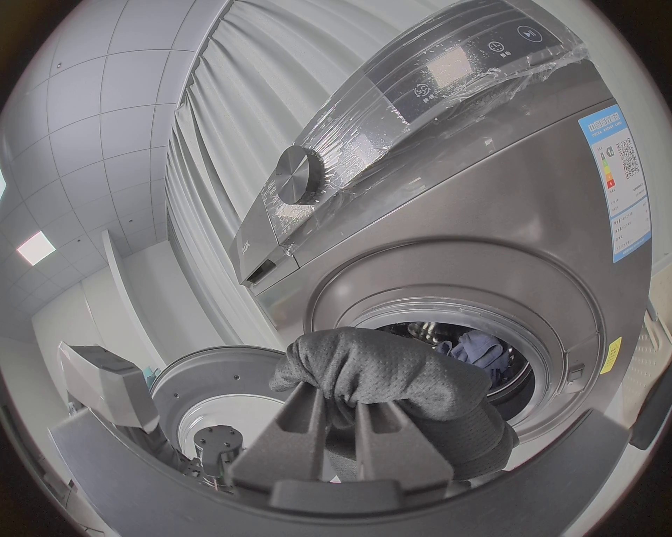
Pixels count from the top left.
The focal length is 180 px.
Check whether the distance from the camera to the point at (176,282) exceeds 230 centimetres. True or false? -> true
